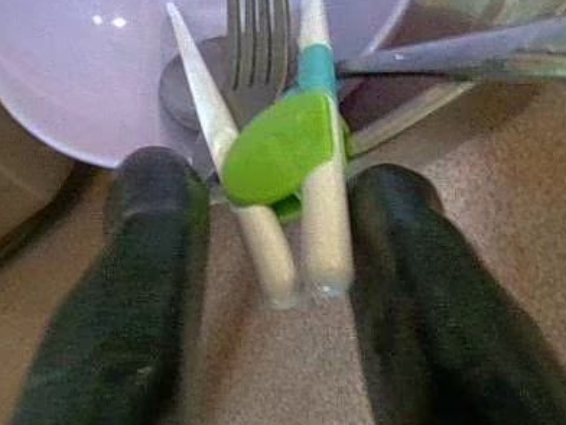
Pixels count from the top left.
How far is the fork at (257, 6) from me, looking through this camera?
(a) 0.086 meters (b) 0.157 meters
(b)
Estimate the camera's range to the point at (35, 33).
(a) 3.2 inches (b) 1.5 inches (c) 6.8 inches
(c)
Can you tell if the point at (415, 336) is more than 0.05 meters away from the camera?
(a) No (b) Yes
(b)
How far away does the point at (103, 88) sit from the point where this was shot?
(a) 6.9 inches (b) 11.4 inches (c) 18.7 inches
(a)
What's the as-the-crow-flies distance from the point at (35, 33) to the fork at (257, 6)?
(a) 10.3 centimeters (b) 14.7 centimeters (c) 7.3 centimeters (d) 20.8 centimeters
(c)
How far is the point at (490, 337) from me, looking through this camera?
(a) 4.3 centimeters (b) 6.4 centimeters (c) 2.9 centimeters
(b)
